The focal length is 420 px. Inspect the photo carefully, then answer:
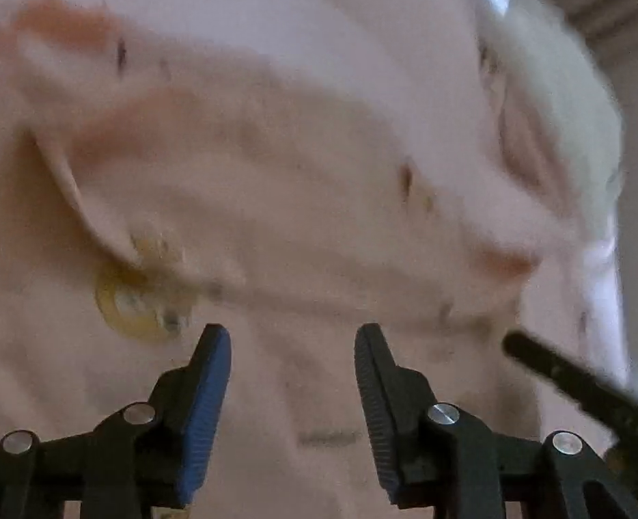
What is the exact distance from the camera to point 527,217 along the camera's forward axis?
1.319 feet

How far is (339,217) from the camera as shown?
8.38 inches

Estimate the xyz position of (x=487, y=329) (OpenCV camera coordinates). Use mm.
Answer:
(118, 51, 280)

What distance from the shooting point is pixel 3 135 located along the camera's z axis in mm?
109

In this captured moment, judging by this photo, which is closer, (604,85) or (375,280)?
(375,280)

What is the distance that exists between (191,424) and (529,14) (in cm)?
54.9

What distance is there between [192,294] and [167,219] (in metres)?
0.028

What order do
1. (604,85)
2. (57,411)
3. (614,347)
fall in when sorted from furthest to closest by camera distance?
1. (614,347)
2. (604,85)
3. (57,411)

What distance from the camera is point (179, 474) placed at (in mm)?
67

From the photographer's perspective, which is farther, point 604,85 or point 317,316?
point 604,85

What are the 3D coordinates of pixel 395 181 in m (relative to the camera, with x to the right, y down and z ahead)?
(0.047, -0.048, 0.257)

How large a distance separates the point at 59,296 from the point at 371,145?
19.6cm

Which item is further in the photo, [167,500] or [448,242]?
[448,242]

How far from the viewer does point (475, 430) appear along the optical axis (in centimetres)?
7.6

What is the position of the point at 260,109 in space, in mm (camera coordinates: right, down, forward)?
(-28, -74, 199)

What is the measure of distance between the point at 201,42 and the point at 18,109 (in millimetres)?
98

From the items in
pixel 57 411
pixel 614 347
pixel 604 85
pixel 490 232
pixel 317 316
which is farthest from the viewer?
pixel 614 347

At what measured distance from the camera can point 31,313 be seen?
10.3 cm

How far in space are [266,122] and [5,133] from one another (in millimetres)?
122

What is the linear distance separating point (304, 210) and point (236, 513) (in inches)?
5.25

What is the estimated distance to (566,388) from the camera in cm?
19.1

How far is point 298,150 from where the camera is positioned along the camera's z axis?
0.685 ft

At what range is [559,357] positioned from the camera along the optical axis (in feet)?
0.665
